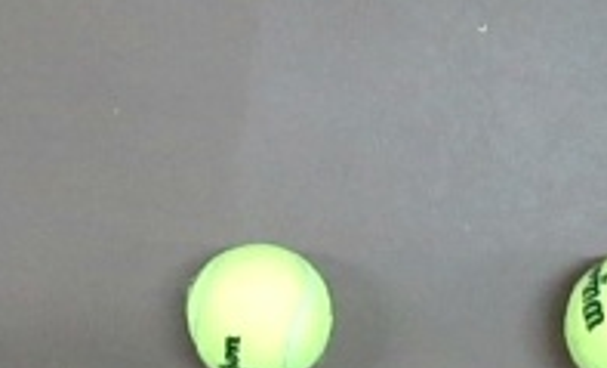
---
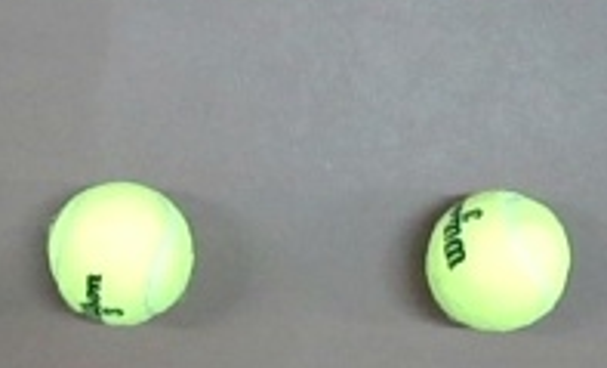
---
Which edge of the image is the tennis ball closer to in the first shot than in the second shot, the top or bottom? bottom
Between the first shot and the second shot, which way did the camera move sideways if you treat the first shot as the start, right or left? right
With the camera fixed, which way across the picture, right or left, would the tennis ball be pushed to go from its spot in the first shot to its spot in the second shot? left
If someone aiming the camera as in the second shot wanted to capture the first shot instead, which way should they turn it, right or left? left
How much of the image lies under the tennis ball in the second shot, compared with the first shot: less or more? more
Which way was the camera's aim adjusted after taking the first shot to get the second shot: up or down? down
